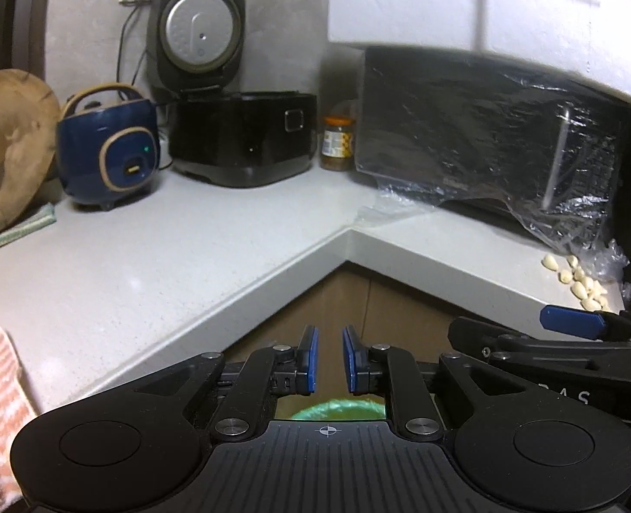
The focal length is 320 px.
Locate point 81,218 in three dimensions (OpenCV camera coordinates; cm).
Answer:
(-43.5, -6.9, 47.9)

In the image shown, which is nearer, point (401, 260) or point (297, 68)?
point (401, 260)

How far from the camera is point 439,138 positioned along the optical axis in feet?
1.538

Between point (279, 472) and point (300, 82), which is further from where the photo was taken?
point (300, 82)

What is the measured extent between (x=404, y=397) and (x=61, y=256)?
49.8cm

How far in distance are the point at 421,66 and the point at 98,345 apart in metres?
0.566

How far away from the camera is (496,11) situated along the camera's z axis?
0.286m

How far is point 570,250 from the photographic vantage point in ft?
1.291

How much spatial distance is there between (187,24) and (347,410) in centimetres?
90.9

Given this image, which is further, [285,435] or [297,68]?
[297,68]

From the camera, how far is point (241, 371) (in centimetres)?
8.7

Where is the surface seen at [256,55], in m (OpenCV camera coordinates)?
(-0.170, -0.563, 0.766)

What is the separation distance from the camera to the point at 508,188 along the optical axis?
42.0cm

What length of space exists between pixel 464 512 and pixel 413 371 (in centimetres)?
5.2

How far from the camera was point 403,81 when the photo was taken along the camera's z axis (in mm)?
461

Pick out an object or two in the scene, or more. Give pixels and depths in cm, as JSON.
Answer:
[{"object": "countertop", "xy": [160, 272], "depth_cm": 34.9}, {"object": "wrapped oven", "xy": [490, 142], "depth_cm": 41.2}, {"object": "blue cooker", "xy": [109, 151], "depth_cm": 42.9}]

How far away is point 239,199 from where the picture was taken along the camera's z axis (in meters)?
0.546

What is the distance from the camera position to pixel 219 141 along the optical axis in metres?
0.534
